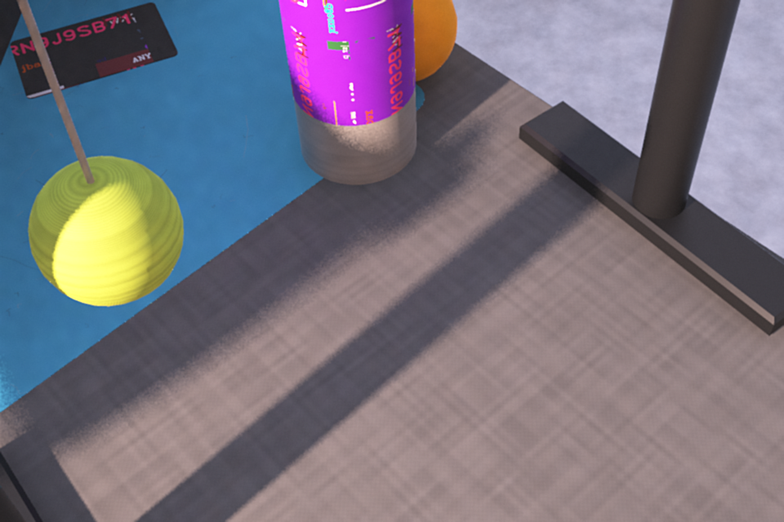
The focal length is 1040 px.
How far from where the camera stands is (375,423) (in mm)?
432

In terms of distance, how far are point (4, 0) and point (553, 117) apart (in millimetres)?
319

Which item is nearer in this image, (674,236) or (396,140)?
(674,236)

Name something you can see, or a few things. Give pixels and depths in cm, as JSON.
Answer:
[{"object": "ball", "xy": [106, 232], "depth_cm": 25.8}]

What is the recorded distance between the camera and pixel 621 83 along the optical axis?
1.923 metres

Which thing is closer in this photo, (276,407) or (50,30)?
(276,407)

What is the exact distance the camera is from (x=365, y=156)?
1.652 ft

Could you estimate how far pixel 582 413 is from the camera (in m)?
0.431

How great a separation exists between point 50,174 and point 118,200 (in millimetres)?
293

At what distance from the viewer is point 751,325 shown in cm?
45.6

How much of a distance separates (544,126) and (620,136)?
1.361m

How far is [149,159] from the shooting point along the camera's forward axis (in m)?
0.535

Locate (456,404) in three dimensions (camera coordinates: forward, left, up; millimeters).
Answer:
(436, -27, -60)

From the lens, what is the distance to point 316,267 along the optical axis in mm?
486

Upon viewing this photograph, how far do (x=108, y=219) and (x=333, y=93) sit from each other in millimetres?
229

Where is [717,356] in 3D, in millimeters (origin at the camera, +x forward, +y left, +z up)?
(446, -140, -41)

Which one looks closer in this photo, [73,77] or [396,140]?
[396,140]

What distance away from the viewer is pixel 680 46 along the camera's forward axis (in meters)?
0.407
